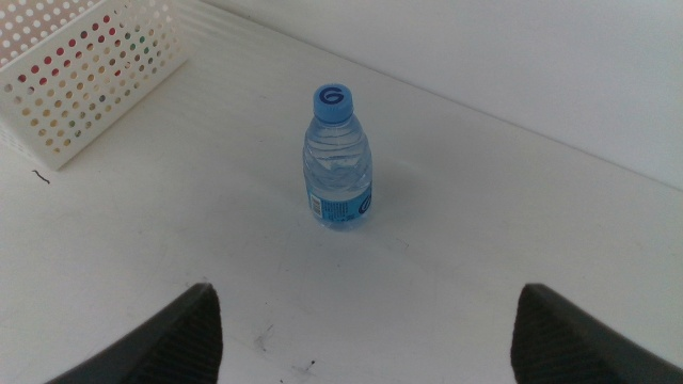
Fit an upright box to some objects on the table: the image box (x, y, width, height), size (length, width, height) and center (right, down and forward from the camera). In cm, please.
blue plastic water bottle: [303, 84, 69, 145]; [5.8, 3.6, 16.6]; [-0.3, -1.6, 42.9] cm

